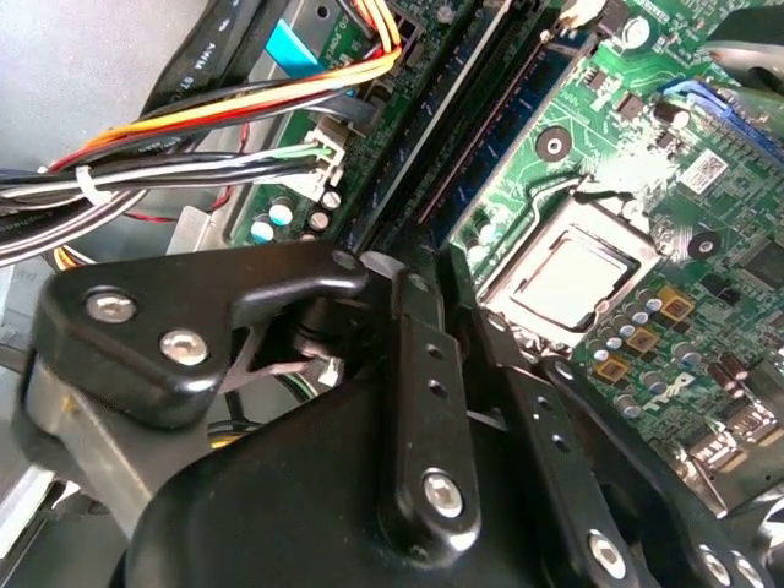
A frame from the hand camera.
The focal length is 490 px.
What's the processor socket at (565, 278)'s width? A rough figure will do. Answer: approx. 6 cm
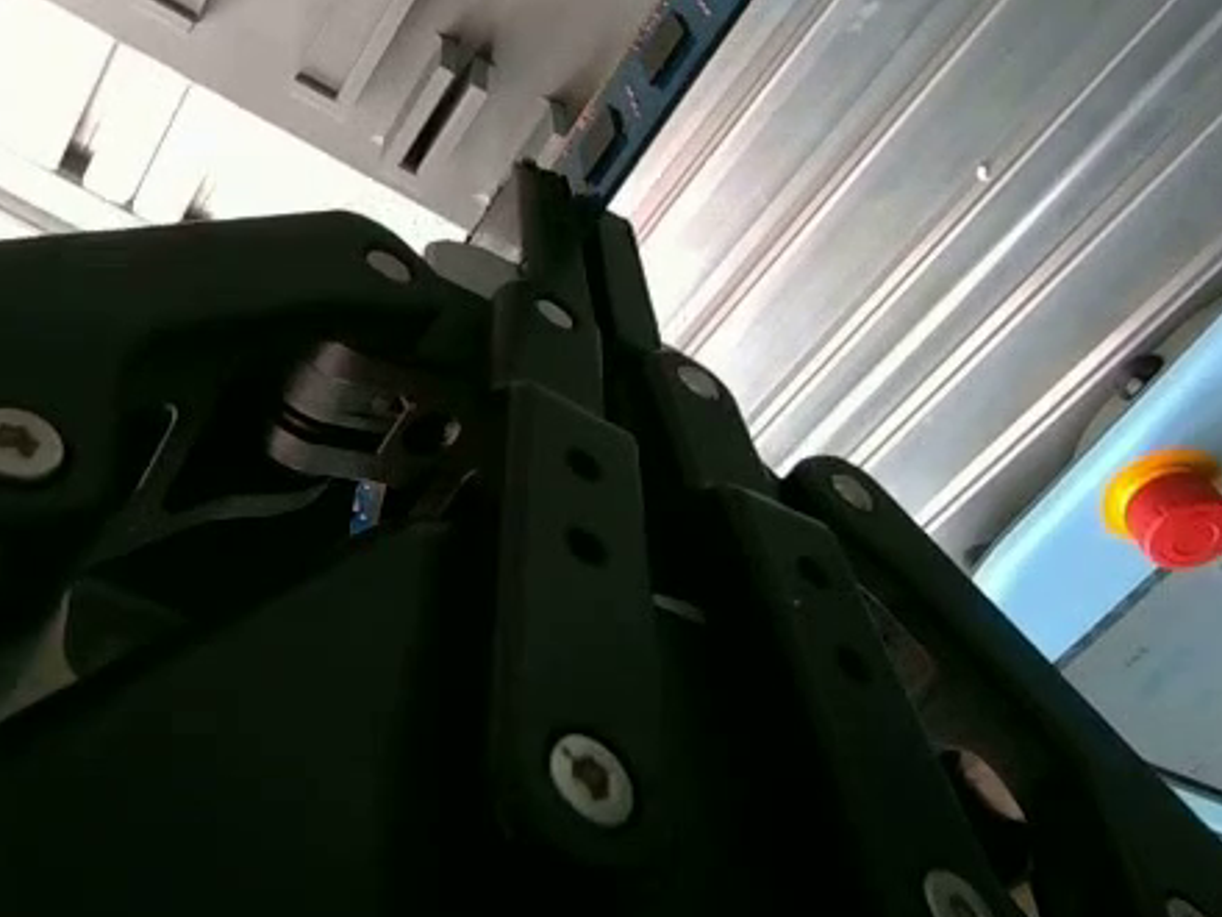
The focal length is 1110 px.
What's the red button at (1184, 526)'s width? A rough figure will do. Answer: approx. 3 cm
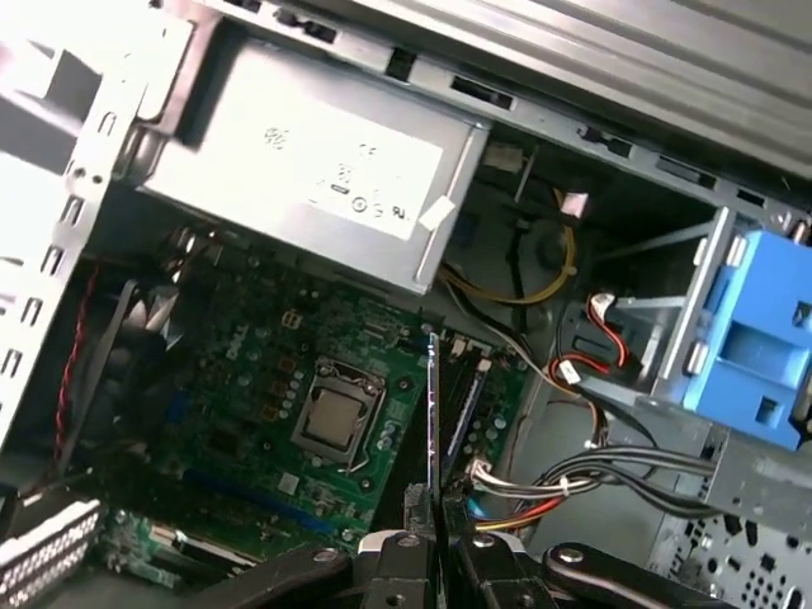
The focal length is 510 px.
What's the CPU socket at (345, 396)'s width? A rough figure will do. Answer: approx. 5 cm
